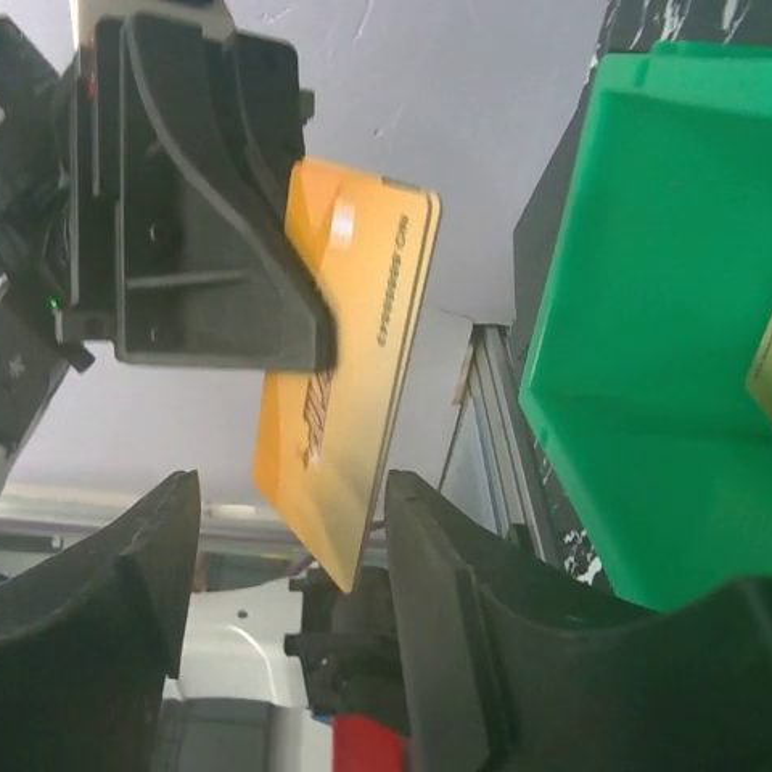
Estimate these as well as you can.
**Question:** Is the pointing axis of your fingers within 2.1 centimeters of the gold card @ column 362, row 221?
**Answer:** No

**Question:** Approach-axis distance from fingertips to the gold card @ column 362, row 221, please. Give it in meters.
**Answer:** 0.035 meters

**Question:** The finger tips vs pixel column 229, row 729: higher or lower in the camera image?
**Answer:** Higher

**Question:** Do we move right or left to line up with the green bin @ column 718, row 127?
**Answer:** Right

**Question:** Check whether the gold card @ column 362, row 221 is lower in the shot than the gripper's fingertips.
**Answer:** No

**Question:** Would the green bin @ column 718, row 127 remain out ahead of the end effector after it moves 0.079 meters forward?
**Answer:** Yes

